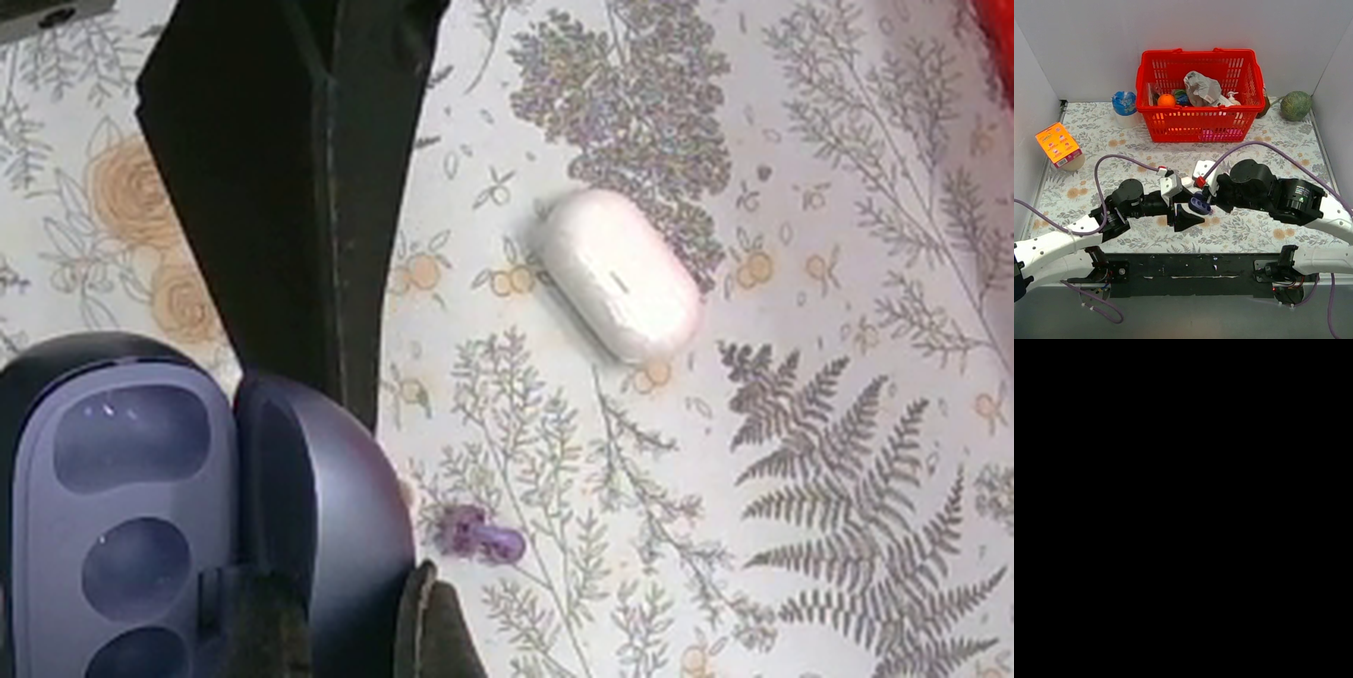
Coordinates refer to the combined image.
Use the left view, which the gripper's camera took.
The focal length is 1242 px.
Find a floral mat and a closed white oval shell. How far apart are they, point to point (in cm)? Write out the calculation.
Floral mat: at (876, 531), depth ≈ 46.6 cm
Closed white oval shell: at (616, 273), depth ≈ 42.9 cm
Gap across the image ≈ 14.1 cm
Depth gap = 46.6 − 42.9 = 3.7 cm
Distance = √(gap across the image² + depth gap²) = √(14.1² + 3.7²) = 14.6 cm
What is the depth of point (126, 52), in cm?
42.3
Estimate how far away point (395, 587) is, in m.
0.14
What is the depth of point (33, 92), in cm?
41.5
